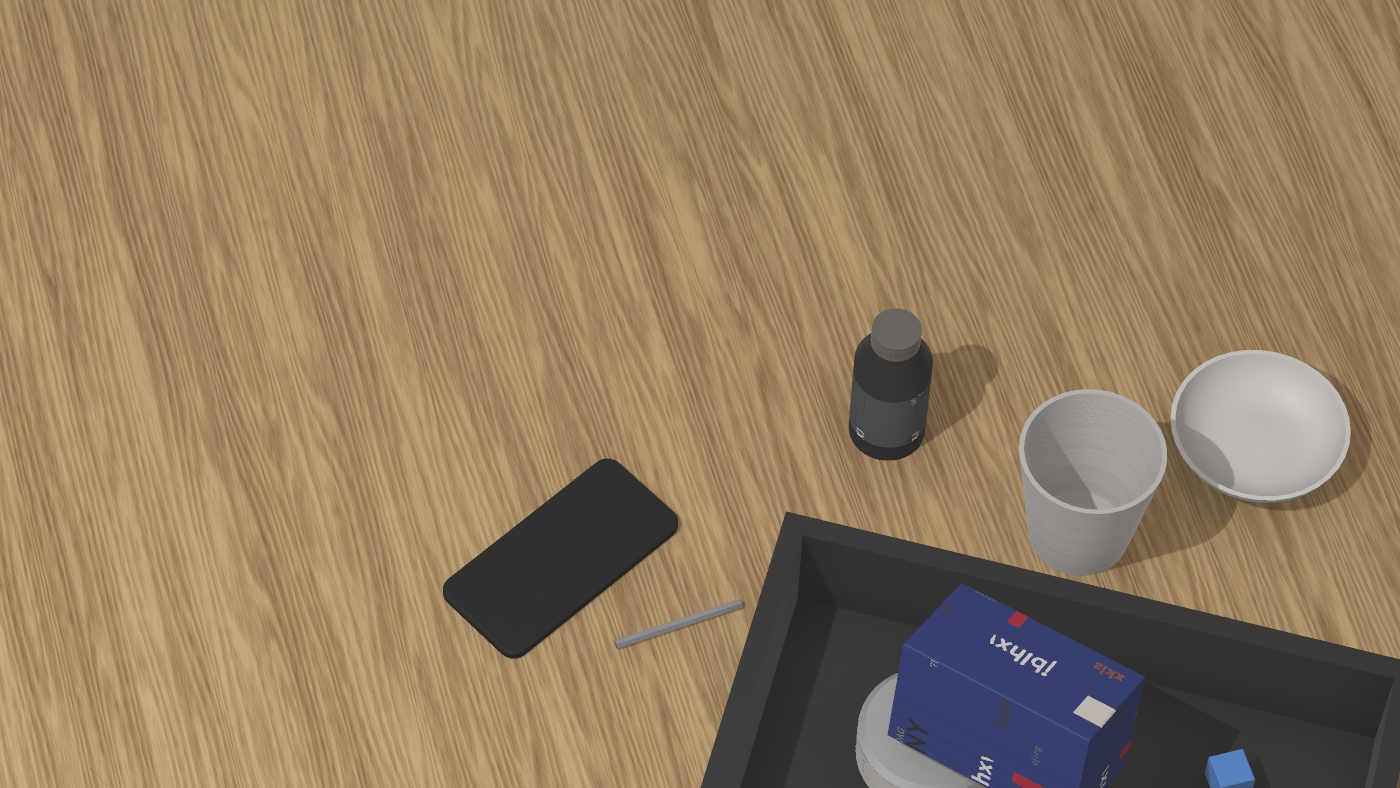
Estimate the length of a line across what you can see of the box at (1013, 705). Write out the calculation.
True span ≈ 14.7 cm
Endpoints: (902, 648), (1125, 763)
Span in the image = √((1125 − 902)² + (763 − 648)²) = 251 px
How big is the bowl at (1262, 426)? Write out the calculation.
True span ≈ 11.0 cm
Endpoints: (1171, 426), (1349, 426)
Span in the image = 1349 − 1171 = 178 px
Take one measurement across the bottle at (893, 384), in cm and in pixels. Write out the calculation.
True span ≈ 4.7 cm
Endpoints: (852, 380), (929, 388)
Span in the image = √((929 − 852)² + (388 − 380)²) = 77 px
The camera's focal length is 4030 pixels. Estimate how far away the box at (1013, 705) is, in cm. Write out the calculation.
Depth = focal length × true span / span in the image = 4030 × 14.7 / 251 = 236.0 cm
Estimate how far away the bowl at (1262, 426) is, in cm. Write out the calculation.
Depth = focal length × true span / span in the image = 4030 × 11.0 / 178 = 249.0 cm
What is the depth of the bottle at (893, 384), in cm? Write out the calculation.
Depth = focal length × true span / span in the image = 4030 × 4.7 / 77 = 246.0 cm
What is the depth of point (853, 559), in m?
2.378
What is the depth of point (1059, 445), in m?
2.439
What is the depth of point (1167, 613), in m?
2.346
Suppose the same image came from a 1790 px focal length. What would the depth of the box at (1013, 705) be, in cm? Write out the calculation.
Depth = focal length × true span / span in the image = 1790 × 14.7 / 251 = 104.8 cm
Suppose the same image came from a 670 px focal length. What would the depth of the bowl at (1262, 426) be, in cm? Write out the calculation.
Depth = focal length × true span / span in the image = 670 × 11.0 / 178 = 41.4 cm
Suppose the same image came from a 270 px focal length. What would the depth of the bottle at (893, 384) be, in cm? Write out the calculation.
Depth = focal length × true span / span in the image = 270 × 4.7 / 77 = 16.5 cm
